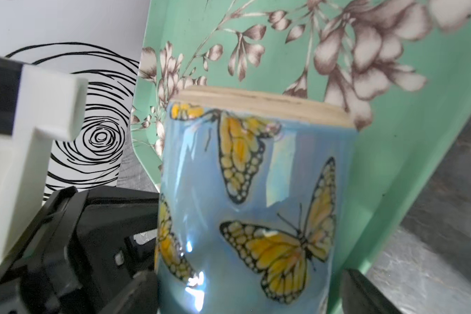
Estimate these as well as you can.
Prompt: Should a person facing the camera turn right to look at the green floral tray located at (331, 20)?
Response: no

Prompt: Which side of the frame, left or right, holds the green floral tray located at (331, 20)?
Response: right

